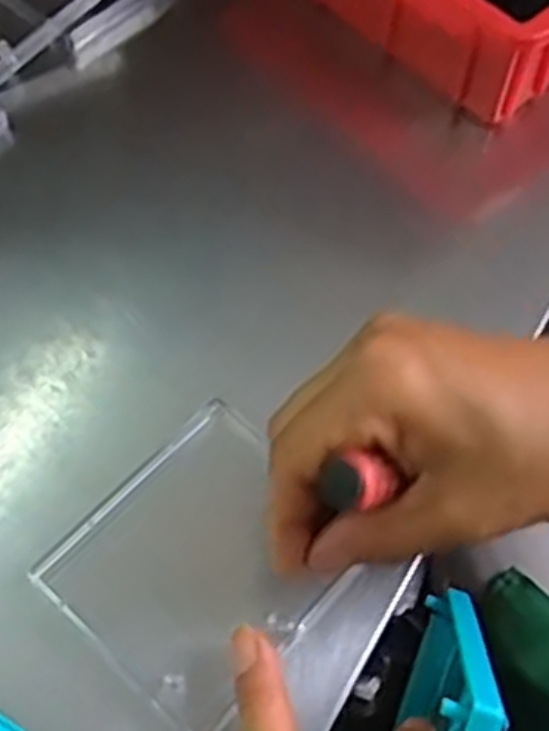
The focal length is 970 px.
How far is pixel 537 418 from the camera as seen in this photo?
10.51 inches

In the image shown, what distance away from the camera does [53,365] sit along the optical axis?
38.7cm

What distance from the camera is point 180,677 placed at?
32.9cm

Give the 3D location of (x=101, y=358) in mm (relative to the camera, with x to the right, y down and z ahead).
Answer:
(-70, -3, 391)

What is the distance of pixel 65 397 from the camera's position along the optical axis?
380 millimetres

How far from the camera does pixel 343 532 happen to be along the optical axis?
294 mm

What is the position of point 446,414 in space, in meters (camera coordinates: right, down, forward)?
(0.047, 0.014, 0.267)

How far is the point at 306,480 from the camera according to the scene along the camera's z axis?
286 mm

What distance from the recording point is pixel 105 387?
0.383 m

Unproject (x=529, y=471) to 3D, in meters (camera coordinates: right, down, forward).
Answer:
(0.070, 0.030, 0.269)

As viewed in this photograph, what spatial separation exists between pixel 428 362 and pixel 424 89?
252 mm

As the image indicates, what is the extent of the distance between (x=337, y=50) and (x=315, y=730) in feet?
1.103

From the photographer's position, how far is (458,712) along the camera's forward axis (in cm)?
27.5

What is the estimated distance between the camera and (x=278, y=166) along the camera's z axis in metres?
0.579

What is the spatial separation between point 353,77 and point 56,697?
338 mm
